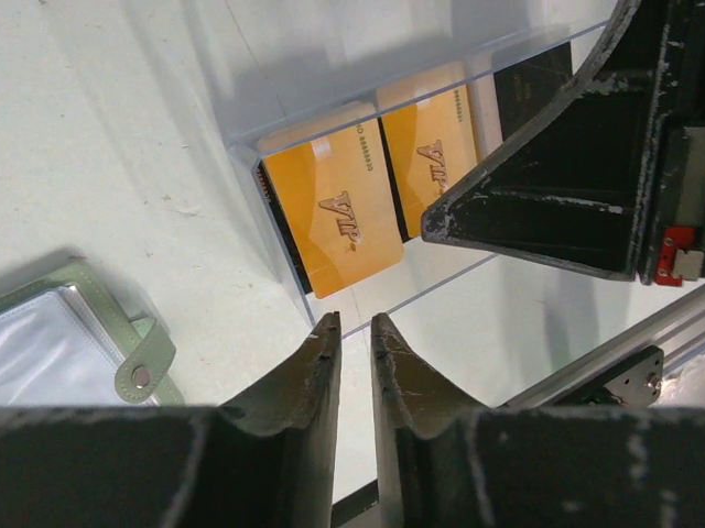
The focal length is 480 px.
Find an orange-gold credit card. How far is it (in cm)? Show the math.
Position in the image: (327, 175)
Opposite edges: (290, 228), (390, 191)
Apparent size = sqrt((390 - 290)^2 + (228 - 191)^2) = 107 px
Real size ≈ 5.7 cm
Depth = focal length * real size / apparent size = 480 * 5.7 / 107 = 25.6 cm
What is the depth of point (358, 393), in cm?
32.5
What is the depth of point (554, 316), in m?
0.384
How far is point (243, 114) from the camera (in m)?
0.231
